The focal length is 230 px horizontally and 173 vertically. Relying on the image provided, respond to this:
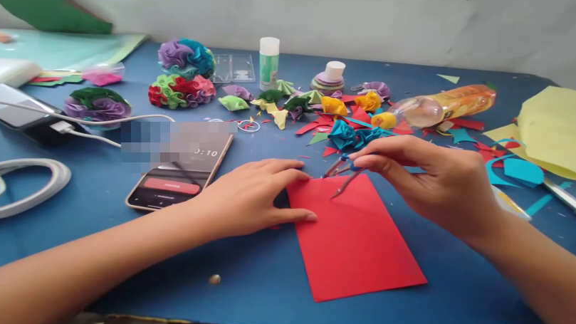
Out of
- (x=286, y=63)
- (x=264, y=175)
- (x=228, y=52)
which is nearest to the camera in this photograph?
(x=264, y=175)

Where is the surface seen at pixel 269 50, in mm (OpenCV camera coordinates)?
(-28, -219, 322)

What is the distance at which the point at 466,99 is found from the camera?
1.094 ft

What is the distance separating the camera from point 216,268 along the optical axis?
0.216m

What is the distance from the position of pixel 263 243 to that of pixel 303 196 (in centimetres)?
7.8

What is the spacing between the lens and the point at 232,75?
16.41 inches

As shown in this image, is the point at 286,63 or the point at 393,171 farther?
the point at 286,63

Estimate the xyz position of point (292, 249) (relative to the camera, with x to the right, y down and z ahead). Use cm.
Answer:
(0.4, 11.4, 22.9)

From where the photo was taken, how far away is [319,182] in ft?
0.920

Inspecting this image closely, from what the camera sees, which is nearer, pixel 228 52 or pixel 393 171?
pixel 393 171

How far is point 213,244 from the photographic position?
0.230m

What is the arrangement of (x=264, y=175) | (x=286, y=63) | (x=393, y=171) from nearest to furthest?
1. (x=393, y=171)
2. (x=264, y=175)
3. (x=286, y=63)

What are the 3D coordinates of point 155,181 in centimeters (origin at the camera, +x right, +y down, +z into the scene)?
(-14.9, 2.9, 24.9)

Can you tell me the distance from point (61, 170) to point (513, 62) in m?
0.878

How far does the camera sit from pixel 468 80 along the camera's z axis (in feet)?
1.620

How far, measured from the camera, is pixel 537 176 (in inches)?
11.86

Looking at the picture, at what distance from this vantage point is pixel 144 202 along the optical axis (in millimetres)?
234

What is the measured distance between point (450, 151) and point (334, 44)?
0.490 m

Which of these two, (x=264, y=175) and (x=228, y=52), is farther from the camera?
(x=228, y=52)

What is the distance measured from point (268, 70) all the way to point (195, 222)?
310 millimetres

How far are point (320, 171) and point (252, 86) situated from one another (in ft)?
0.846

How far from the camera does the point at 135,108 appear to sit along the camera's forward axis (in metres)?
0.338

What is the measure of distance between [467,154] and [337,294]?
0.182 meters
